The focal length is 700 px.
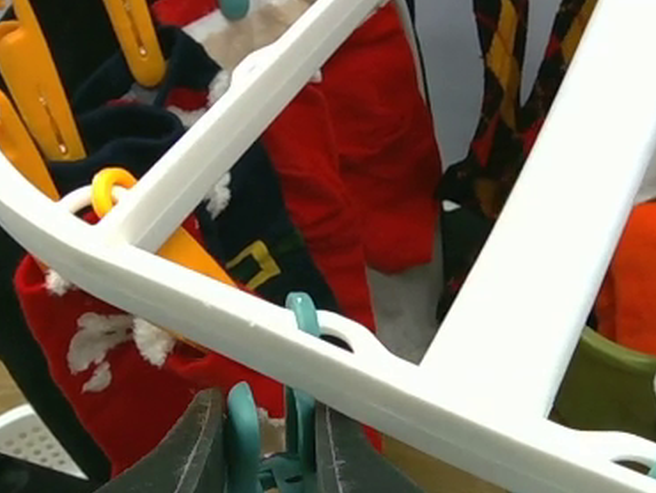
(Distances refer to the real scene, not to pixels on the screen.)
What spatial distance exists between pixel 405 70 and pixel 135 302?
0.32m

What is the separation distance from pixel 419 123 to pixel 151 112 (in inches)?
8.53

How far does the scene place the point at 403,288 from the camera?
1.682 ft

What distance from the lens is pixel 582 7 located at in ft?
1.18

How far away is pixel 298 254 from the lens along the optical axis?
1.187 feet

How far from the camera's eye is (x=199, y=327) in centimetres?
12.6

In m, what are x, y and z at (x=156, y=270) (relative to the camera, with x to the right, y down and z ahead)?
(-0.033, 0.005, 0.132)

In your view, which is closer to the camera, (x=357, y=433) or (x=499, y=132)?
(x=357, y=433)

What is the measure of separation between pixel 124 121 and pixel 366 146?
0.593 ft

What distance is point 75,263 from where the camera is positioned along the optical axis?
138 mm

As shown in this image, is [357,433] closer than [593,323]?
Yes

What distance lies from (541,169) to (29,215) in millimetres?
107

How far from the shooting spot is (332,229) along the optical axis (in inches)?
15.41

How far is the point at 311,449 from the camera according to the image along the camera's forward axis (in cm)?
13.3

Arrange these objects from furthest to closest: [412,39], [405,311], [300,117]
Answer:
1. [405,311]
2. [412,39]
3. [300,117]

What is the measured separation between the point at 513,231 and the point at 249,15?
0.22 metres

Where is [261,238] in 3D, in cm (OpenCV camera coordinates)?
(-3.3, -0.3, 34.1)

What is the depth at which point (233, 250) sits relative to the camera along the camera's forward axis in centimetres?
33.1

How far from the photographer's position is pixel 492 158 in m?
0.45

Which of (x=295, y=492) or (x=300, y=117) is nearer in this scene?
(x=295, y=492)

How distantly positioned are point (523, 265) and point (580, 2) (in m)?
0.27

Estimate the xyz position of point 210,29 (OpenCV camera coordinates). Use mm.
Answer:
(-52, -94, 312)

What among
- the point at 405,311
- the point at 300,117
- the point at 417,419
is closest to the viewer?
the point at 417,419
